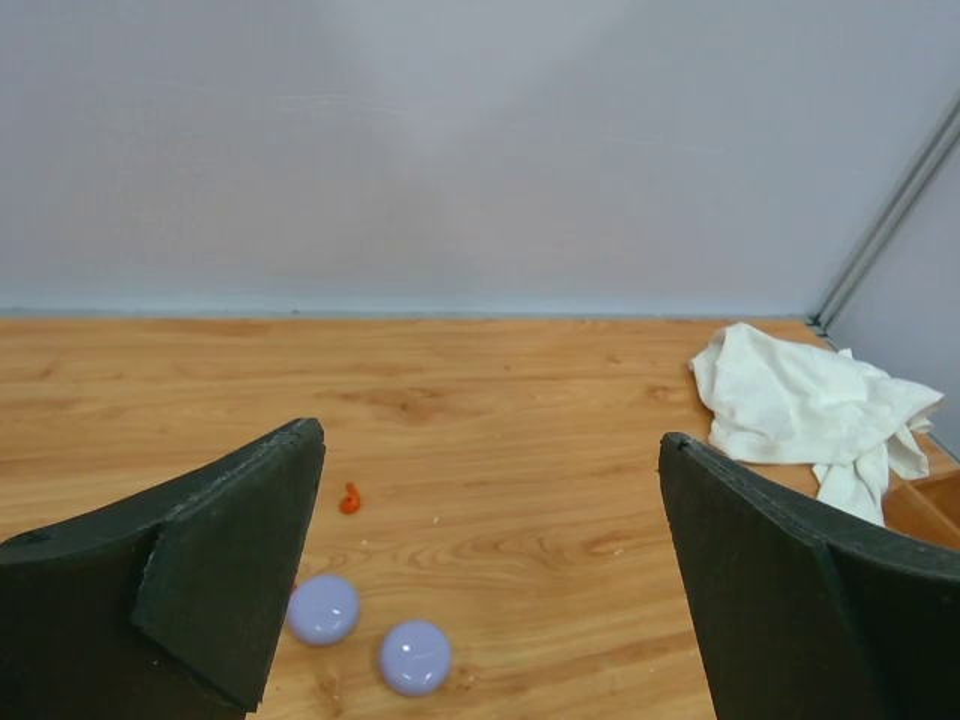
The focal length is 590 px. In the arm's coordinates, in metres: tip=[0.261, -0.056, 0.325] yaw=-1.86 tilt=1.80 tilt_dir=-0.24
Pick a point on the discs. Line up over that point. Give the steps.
Discs: at (321, 611)
Going straight down, the gripper lands: below the image
Offset right in the image ≈ -0.062 m
Offset up in the image ≈ 0.110 m
Image right, in the arm's axes = (cos(yaw), sin(yaw)) = (cos(-1.86), sin(-1.86)) = (-0.285, -0.958)
Image up, in the arm's axes = (-sin(yaw), cos(yaw)) = (0.958, -0.285)
Move = offset right × image right + offset up × image up = -0.062 × (-0.285, -0.958) + 0.110 × (0.958, -0.285) = (0.123, 0.028) m
Goal = tip + move = (0.261, -0.056) + (0.123, 0.028) = (0.384, -0.028) m
Length of the move = √(0.123² + 0.028²) = 0.126 m
Lined up before the move (within 0.02 m)? 0.126 ≥ 0.02, so no
